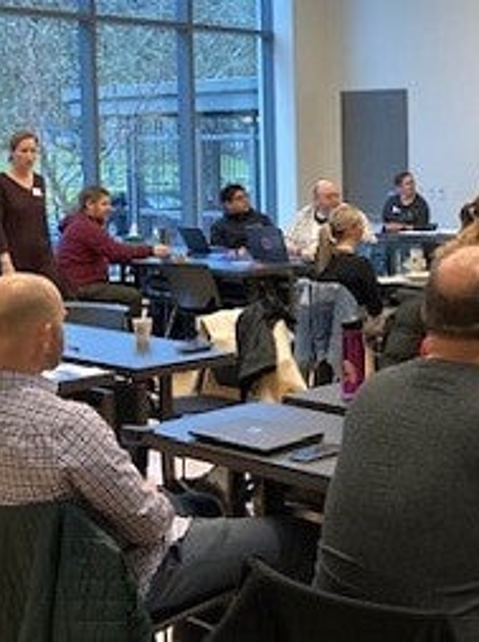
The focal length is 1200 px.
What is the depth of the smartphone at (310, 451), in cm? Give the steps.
Opposite edges: (288, 457), (339, 446)
Real size across the view ≈ 11.8 cm
Size in pixels = √((339 - 288)² + (457 - 446)²) = 52 px
Distance from the camera = focal length · real size / size in pixels = 1200 · 11.8 / 52 = 272.3 cm
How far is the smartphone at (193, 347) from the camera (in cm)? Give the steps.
Opposite edges: (178, 349), (212, 344)
Real size across the view ≈ 12.8 cm
Size in pixels = √((212 - 178)² + (349 - 344)²) = 34 px
Distance from the camera = focal length · real size / size in pixels = 1200 · 12.8 / 34 = 451.8 cm
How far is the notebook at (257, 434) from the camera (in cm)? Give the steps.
Opposite edges: (190, 432), (318, 440)
Real size across the view ≈ 30.8 cm
Size in pixels = √((318 - 190)² + (440 - 432)²) = 128 px
Distance from the camera = focal length · real size / size in pixels = 1200 · 30.8 / 128 = 288.8 cm
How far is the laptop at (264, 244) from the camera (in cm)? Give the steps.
Opposite edges: (246, 247), (286, 247)
Real size across the view ≈ 27.2 cm
Size in pixels = 286 - 246 = 40 px
Distance from the camera = focal length · real size / size in pixels = 1200 · 27.2 / 40 = 816.0 cm
